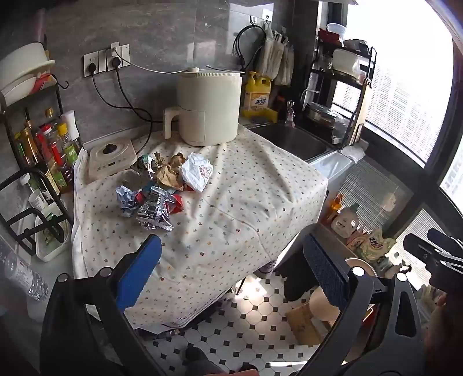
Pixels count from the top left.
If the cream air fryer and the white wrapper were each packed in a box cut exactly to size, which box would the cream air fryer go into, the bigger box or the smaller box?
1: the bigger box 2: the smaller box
1

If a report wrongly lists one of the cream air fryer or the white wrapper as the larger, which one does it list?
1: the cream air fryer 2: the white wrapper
2

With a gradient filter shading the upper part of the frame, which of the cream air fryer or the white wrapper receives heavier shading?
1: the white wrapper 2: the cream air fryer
2

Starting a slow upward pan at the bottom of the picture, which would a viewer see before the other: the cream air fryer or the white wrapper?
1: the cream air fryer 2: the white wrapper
2

